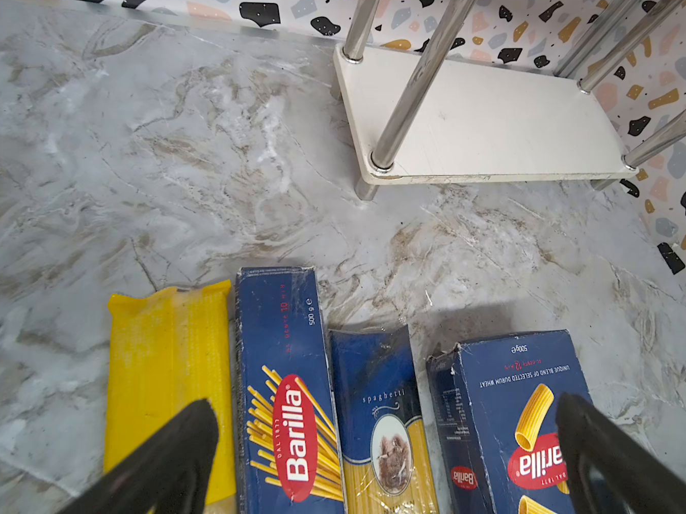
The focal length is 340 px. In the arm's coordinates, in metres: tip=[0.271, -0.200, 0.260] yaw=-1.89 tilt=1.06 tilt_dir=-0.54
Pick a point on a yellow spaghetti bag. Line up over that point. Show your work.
Yellow spaghetti bag: at (164, 352)
Where the gripper would land: (288, 436)
Offset right in the picture: about -0.102 m
Offset up in the picture: about 0.053 m
Picture right, in the arm's axes = (cos(yaw), sin(yaw)) = (cos(-1.89), sin(-1.89)) = (-0.314, -0.949)
Picture up, in the arm's axes = (-sin(yaw), cos(yaw)) = (0.949, -0.314)
Move = offset right * picture right + offset up * picture up = -0.102 * (-0.314, -0.949) + 0.053 * (0.949, -0.314) = (0.082, 0.080) m
Target = tip + move = (0.271, -0.200) + (0.082, 0.080) = (0.353, -0.120) m
Length of the move = sqrt(0.082^2 + 0.080^2) = 0.115 m
Lined up before moving (within 0.02 m)? 0.115 >= 0.02, so no
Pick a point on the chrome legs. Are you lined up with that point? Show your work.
Chrome legs: at (409, 88)
Where the gripper would land: (288, 436)
Offset right in the picture: about 0.049 m
Offset up in the picture: about 0.240 m
Picture right, in the arm's axes = (cos(yaw), sin(yaw)) = (cos(-1.89), sin(-1.89)) = (-0.314, -0.949)
Picture up, in the arm's axes = (-sin(yaw), cos(yaw)) = (0.949, -0.314)
Move = offset right * picture right + offset up * picture up = 0.049 * (-0.314, -0.949) + 0.240 * (0.949, -0.314) = (0.212, -0.122) m
Target = tip + move = (0.271, -0.200) + (0.212, -0.122) = (0.483, -0.322) m
Length of the move = sqrt(0.212^2 + (-0.122)^2) = 0.245 m
Lined up (within 0.02 m)? 0.245 >= 0.02, so no
